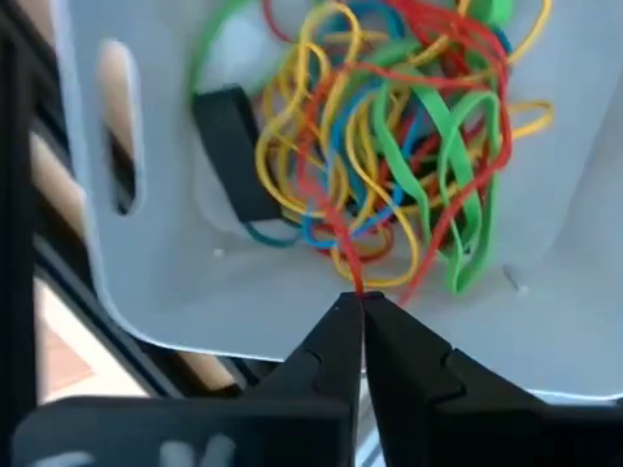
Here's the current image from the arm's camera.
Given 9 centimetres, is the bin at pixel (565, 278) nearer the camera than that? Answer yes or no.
No

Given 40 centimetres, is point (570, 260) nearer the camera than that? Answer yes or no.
Yes

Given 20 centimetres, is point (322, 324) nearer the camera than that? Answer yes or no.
Yes

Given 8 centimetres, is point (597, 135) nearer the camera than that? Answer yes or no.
No

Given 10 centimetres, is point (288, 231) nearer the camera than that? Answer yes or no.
No

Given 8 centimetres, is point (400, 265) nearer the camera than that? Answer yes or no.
No

